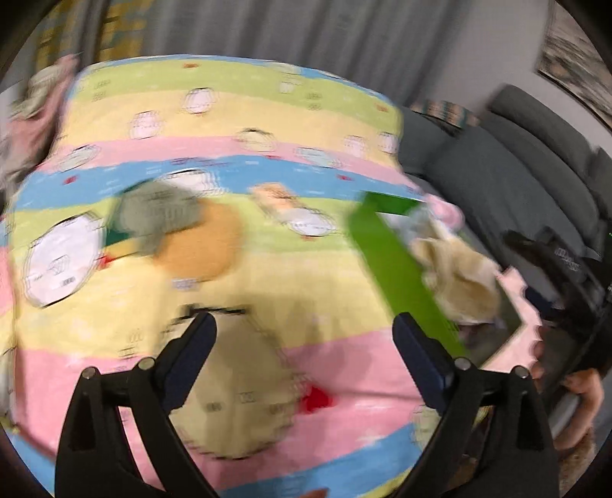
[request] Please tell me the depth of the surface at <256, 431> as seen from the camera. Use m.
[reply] 0.143 m.
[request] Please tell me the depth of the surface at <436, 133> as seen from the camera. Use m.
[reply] 0.784 m.
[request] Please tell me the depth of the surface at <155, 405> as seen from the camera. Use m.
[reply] 0.046 m.
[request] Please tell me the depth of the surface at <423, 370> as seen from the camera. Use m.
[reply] 0.072 m.
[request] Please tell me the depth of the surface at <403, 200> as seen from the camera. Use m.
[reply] 0.351 m.
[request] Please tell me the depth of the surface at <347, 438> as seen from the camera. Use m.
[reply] 0.155 m.
